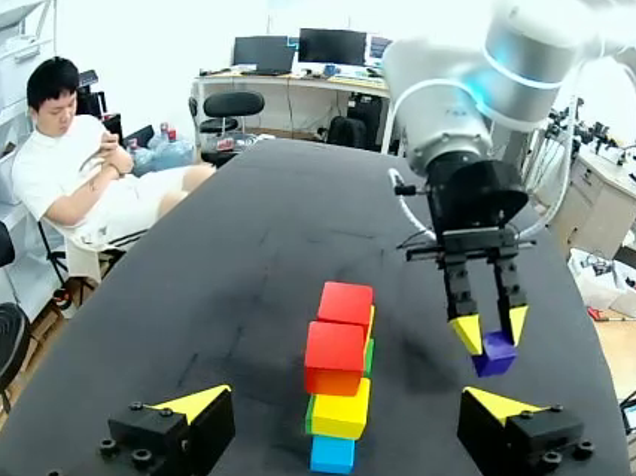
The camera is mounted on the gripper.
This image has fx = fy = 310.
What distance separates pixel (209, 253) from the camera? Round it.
40 centimetres
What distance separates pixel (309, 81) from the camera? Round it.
226 centimetres
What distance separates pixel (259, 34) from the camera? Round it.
287 centimetres
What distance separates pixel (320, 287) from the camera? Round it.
36 centimetres
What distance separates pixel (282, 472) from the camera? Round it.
19 centimetres
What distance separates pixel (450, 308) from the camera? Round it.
25 centimetres
